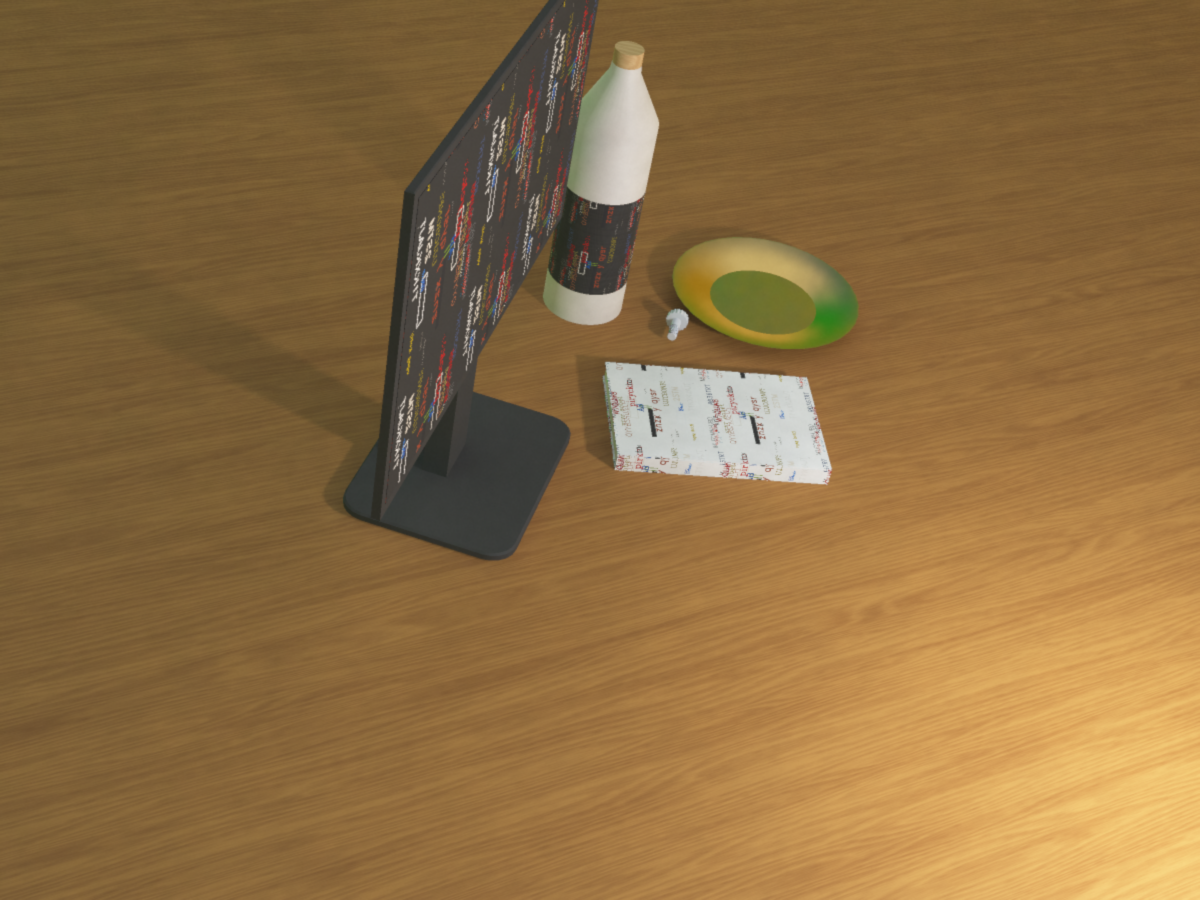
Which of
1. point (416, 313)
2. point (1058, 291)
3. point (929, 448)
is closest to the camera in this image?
point (416, 313)

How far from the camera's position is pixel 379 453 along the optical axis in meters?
1.370

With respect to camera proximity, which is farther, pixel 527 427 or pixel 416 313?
pixel 527 427

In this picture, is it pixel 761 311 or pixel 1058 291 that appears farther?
pixel 1058 291

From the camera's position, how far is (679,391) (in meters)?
1.818

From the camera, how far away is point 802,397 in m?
1.844

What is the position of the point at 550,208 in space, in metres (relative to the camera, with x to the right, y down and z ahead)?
(-0.048, -0.237, 1.720)

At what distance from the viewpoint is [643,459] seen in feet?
5.675

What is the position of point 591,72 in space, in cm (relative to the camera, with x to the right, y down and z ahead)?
(-1.1, -50.6, 235.2)

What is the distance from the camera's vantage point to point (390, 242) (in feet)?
6.475

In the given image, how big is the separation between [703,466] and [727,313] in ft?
0.929

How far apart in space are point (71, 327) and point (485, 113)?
0.631m

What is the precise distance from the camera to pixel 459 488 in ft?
5.459

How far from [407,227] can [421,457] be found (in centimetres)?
48.4

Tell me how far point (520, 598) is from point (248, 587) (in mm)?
240

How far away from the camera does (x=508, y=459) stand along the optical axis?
170.7 cm

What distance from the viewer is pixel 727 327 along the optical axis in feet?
6.332
